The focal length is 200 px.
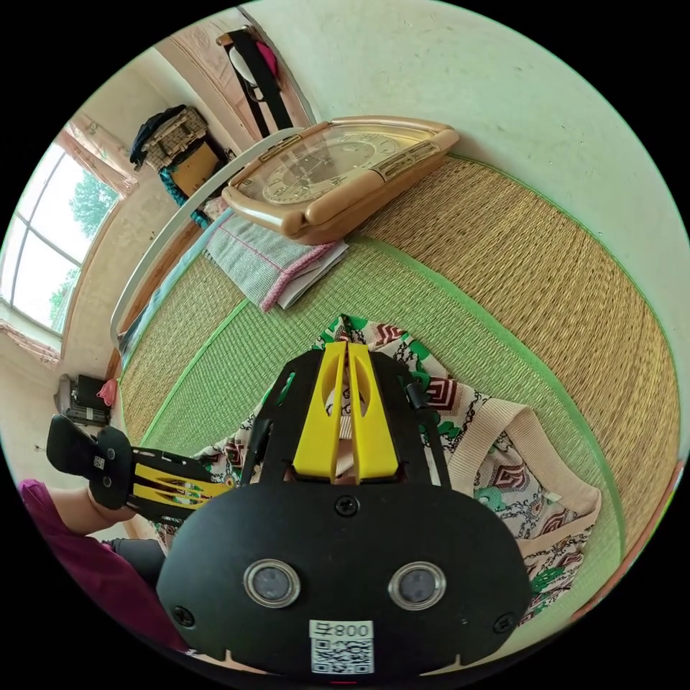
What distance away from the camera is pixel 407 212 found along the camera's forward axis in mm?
247

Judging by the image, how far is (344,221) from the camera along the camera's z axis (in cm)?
22.5

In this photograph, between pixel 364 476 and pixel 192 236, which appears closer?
pixel 364 476

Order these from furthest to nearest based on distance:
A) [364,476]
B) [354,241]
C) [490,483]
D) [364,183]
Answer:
[354,241] > [364,183] > [490,483] > [364,476]

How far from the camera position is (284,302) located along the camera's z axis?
0.26 metres

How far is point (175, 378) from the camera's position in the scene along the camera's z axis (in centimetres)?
32.3

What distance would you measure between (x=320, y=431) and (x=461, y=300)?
19.9cm

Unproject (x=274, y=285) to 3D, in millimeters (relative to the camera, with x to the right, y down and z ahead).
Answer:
(-94, -88, 255)

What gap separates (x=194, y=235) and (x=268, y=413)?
2636mm

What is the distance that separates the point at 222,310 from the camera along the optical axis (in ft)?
1.04

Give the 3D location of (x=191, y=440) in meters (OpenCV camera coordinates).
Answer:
(-0.261, 0.150, 0.270)

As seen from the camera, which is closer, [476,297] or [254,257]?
[476,297]

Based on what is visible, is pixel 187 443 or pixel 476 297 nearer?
pixel 476 297

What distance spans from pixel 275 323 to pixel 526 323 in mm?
306

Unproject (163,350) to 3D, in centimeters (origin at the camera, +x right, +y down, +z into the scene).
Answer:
(-42.1, -0.4, 36.2)

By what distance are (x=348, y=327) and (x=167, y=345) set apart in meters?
0.43

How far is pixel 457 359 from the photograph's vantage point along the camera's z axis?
18.3 centimetres

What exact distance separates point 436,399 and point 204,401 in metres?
0.33

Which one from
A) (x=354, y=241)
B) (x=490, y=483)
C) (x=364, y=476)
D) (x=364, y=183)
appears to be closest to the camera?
(x=364, y=476)

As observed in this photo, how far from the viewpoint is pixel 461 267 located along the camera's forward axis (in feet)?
0.67

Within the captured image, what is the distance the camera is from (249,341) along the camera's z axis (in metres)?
0.27

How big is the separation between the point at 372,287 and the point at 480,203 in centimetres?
22.3

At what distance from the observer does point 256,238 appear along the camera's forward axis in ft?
1.02
